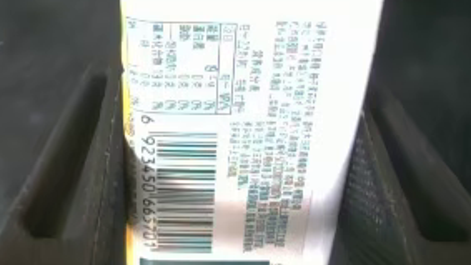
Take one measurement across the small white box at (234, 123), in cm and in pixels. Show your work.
Actual size ≈ 4.5 cm
Edge pixels: (125, 123), (356, 123)
Apparent size = 356 - 125 = 231 px
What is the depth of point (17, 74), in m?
0.141
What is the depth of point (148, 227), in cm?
11.6
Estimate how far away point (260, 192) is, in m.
0.112
